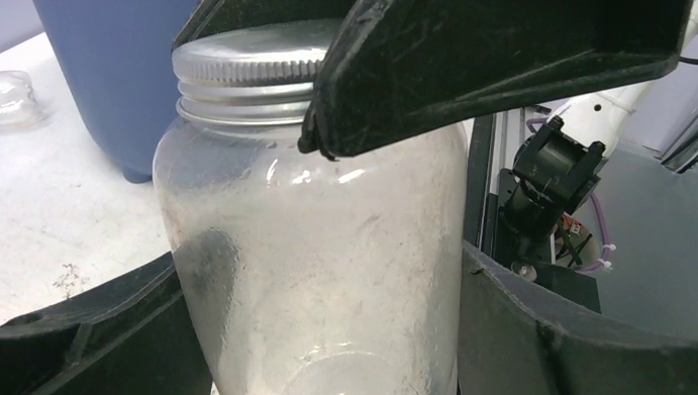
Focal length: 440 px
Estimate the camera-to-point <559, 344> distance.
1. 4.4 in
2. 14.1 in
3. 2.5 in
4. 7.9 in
3. 2.5 in
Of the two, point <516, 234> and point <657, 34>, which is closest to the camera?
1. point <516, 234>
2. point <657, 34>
2. point <657, 34>
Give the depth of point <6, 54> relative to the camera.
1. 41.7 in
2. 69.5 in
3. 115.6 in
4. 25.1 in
4. 25.1 in
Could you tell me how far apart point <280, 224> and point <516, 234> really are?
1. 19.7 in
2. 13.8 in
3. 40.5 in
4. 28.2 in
1. 19.7 in
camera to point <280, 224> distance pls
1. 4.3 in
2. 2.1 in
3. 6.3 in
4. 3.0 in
4. 3.0 in
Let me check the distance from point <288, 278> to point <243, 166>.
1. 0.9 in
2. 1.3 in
1. 0.9 in
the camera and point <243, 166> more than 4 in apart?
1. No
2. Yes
1. No
